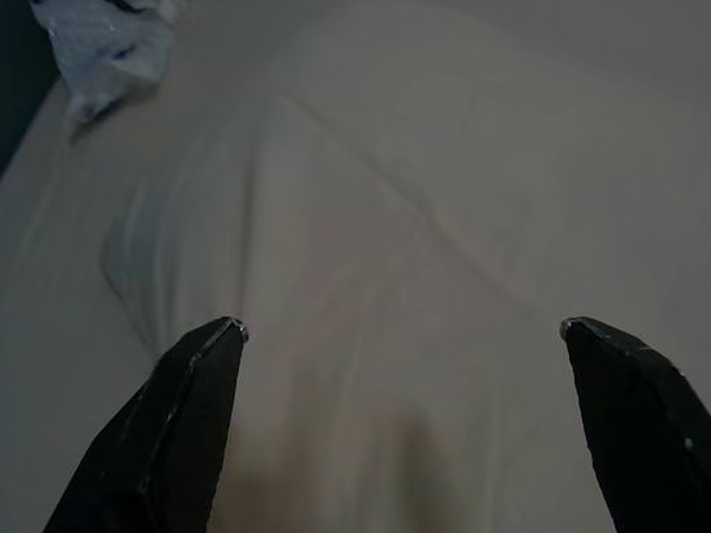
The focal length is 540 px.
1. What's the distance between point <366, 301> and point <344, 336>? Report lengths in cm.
2.0 centimeters
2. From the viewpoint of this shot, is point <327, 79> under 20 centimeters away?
no
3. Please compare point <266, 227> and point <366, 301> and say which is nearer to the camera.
point <366, 301>
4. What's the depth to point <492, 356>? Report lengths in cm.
22.3 centimeters
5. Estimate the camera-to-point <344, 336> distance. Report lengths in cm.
25.4 centimeters
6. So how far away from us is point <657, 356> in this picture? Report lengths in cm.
8.5 centimeters
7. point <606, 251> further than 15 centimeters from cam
yes
